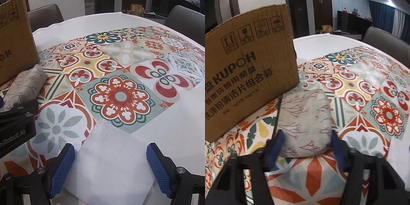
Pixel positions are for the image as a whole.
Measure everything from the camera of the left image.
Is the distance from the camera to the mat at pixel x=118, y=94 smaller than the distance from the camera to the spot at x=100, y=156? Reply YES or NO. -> NO.
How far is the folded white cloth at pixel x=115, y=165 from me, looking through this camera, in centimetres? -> ~10.6cm.
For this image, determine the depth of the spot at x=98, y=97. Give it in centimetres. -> ~16.5cm.
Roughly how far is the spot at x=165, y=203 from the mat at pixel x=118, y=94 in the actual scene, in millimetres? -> ~142mm.
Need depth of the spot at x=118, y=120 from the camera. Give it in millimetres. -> ~141mm.
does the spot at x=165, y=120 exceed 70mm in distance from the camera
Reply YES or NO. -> YES.
